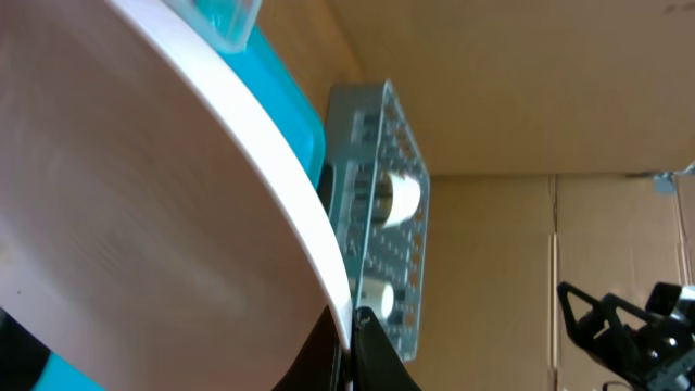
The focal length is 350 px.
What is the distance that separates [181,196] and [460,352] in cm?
108.6

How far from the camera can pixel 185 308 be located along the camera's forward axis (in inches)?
5.64

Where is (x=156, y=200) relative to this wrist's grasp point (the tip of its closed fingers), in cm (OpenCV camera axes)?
(-6.5, -3.2, 2.6)

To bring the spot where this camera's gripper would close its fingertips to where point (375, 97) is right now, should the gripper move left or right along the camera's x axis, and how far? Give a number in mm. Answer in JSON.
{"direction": "right", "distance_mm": 48}

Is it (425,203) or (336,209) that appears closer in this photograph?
(336,209)

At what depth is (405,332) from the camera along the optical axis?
2.815 ft

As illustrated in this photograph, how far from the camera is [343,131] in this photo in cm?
62.2

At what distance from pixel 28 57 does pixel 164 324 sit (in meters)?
0.109

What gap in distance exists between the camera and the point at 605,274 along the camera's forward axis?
95.4cm

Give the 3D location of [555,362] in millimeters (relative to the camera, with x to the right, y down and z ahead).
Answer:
(547, 438, 923)

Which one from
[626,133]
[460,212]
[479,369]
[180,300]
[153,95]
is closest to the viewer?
[153,95]

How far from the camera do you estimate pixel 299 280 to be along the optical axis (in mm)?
105

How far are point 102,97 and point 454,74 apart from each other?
759 mm

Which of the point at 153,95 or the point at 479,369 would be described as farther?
the point at 479,369

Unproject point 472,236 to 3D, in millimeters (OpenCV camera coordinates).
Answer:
(403, 129, 1140)

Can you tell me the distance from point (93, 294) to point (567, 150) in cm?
109.1

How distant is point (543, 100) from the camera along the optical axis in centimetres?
79.4

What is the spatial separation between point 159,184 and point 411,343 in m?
0.850

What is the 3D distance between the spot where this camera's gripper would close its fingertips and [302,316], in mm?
22

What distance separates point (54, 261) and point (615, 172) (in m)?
1.263

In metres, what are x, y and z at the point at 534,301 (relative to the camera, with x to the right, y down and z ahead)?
(0.530, 0.299, 0.997)

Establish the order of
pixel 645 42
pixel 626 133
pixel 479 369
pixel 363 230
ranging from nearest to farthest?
pixel 363 230 → pixel 645 42 → pixel 626 133 → pixel 479 369

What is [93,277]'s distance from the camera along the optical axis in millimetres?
150

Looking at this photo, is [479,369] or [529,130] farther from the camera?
[479,369]

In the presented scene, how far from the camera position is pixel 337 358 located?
0.068 meters

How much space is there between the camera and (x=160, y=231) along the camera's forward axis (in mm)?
129

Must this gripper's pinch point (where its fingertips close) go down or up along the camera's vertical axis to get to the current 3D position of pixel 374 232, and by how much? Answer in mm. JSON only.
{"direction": "down", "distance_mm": 48}
